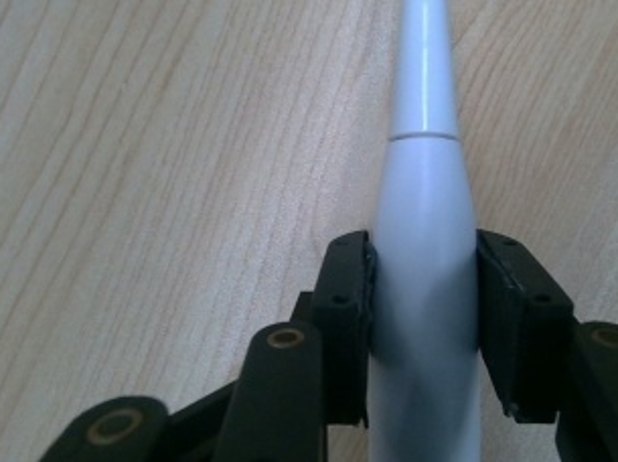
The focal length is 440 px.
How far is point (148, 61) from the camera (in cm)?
11.1
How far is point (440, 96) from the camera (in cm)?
8.7
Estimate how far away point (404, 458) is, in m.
0.083
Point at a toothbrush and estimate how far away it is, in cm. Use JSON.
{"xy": [424, 379], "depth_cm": 8.3}
